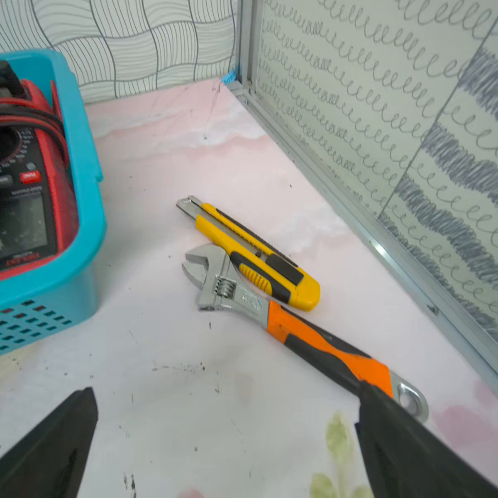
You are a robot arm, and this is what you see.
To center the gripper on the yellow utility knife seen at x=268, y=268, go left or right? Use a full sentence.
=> Aligning the TCP with the yellow utility knife seen at x=268, y=268 requires a shift to the right.
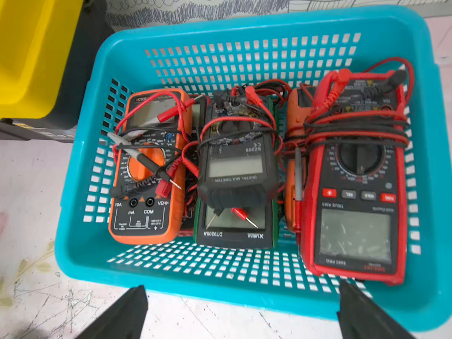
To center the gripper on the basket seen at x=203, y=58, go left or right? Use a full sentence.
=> Aligning the TCP with the basket seen at x=203, y=58 requires a shift to the left.
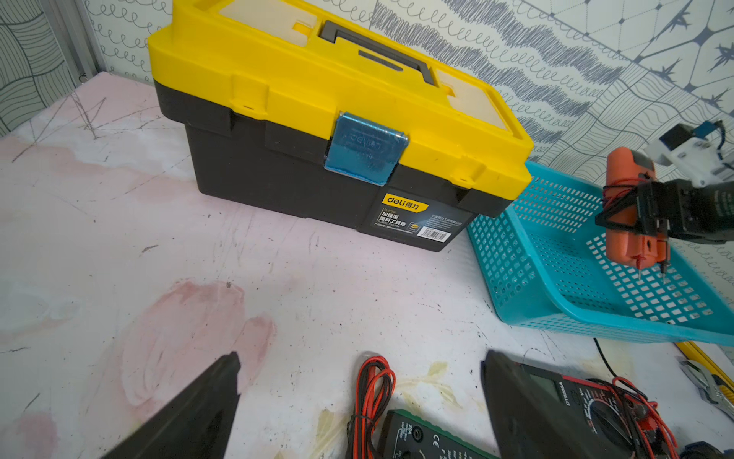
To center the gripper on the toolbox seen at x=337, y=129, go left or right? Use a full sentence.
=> Aligning the TCP with the toolbox seen at x=337, y=129 requires a shift to the left.
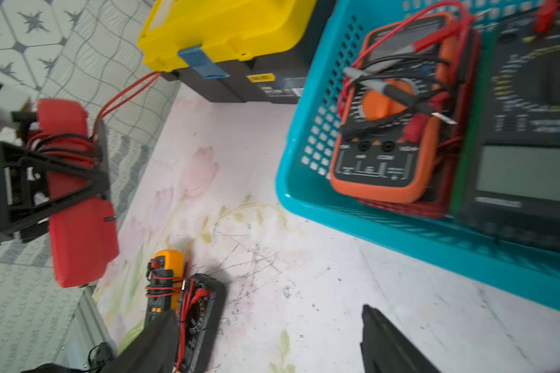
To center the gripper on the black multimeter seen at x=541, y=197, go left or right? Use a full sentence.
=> Aligning the TCP with the black multimeter seen at x=541, y=197 requires a shift to the right.
